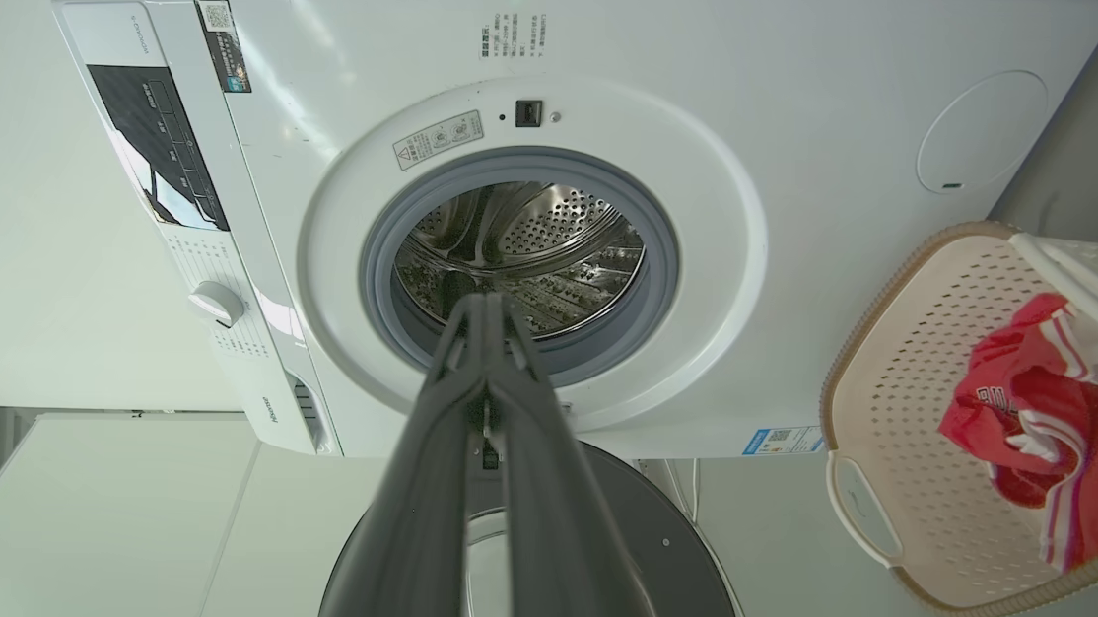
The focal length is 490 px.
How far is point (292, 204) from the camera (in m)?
0.45
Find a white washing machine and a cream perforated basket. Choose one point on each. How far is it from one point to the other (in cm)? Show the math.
White washing machine: pixel (647, 130), depth ≈ 42.1 cm
Cream perforated basket: pixel (927, 516), depth ≈ 45.2 cm
Difference across the image ≈ 46.2 cm
Depth difference = 45.2 − 42.1 = 3.1 cm
Distance = √(difference across the image² + depth difference²) = √(46.2² + 3.1²) = 46.3 cm
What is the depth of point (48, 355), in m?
1.41
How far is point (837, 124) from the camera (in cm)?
40.0
